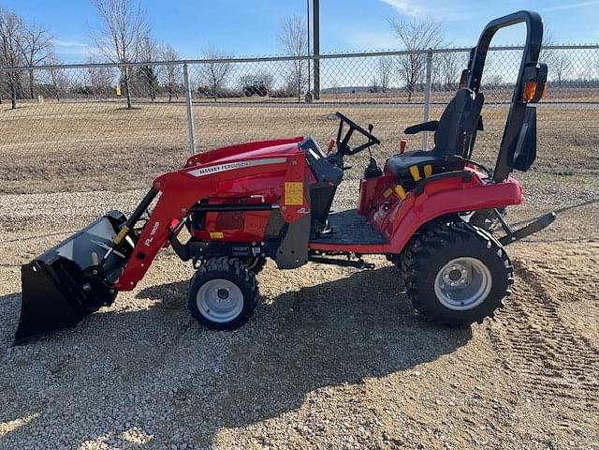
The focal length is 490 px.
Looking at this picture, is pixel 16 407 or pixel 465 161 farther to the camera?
pixel 465 161

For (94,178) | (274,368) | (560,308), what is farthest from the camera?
(94,178)

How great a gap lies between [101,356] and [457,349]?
2.42 metres

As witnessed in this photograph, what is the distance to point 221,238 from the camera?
3713 mm

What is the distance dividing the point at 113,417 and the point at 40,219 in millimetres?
4595

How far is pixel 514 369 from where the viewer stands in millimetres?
3086

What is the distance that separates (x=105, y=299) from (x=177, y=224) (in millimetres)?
810

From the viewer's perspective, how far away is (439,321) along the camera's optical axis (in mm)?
3525

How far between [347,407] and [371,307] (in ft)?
4.14

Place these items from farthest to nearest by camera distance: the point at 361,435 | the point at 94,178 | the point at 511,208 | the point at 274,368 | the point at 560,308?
1. the point at 94,178
2. the point at 511,208
3. the point at 560,308
4. the point at 274,368
5. the point at 361,435

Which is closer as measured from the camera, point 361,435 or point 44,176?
point 361,435

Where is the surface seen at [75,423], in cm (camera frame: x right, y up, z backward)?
(-123, -108, -269)

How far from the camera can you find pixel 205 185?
137 inches

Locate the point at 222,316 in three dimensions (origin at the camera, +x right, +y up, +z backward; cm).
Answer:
(-57, -68, -365)

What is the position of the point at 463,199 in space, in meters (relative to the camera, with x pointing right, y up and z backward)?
(1.16, 0.18, -3.46)

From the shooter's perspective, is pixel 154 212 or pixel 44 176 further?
pixel 44 176

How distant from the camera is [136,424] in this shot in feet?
8.76

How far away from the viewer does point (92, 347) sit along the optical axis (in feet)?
11.3

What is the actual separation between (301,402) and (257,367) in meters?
0.45

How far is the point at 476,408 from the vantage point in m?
2.74

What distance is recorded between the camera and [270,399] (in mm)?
2852

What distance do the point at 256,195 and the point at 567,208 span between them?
485 centimetres

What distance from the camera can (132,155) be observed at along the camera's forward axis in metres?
11.2
